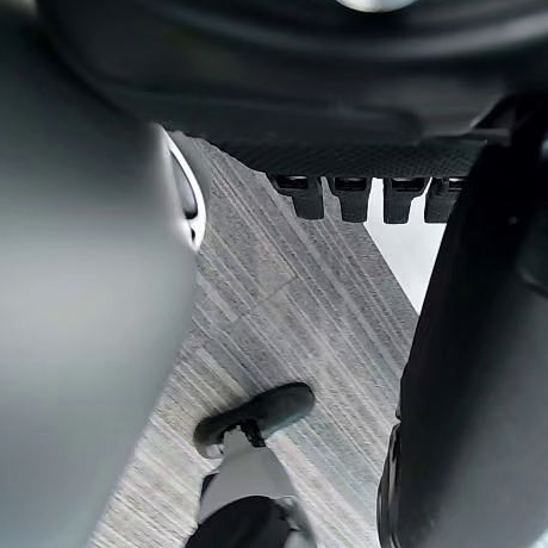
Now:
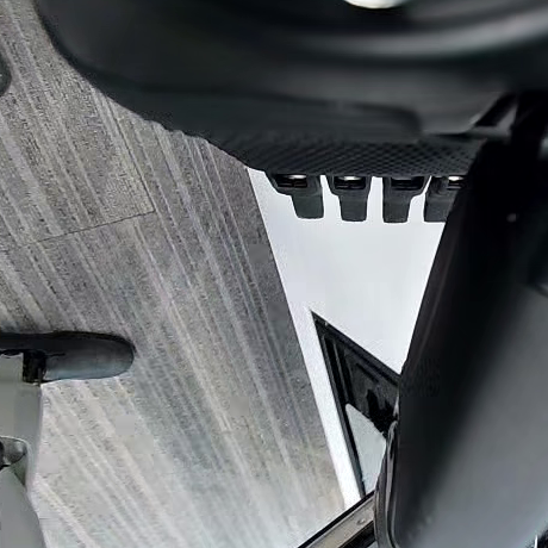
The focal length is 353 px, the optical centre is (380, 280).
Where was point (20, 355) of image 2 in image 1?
[238, 427]
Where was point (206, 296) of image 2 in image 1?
[354, 334]
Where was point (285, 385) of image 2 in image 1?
hidden
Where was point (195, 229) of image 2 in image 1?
[330, 279]
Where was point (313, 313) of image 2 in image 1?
hidden
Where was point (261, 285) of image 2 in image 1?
[394, 310]
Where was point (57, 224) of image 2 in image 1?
[232, 311]
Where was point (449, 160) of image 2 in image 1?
on the gripper
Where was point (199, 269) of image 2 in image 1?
[342, 313]
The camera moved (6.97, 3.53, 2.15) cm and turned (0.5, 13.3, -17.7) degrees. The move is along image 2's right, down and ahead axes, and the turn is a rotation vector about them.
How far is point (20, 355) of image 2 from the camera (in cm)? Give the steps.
Same point in image 1: (238, 427)
Lens distortion: too large to triangulate
Estimated depth ≈ 44.4 cm
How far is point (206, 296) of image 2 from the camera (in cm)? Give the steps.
Same point in image 1: (354, 334)
Lens distortion: small
With the camera's turn undone = (354, 334) rotated by (-0.5, -13.3, 17.7) degrees = (253, 316)
Parallax in x = 253 - 206 = 47 px
Pixels from centre = 253 - 380 = -127 px
Depth = (focal length * move right - pixels from centre * move ahead) / parallax = (353 * 6.97 - (-127) * 2.15) / 47 = (2460.41 - (-273.05)) / 47 = 2733.46 / 47 = 58.2 cm
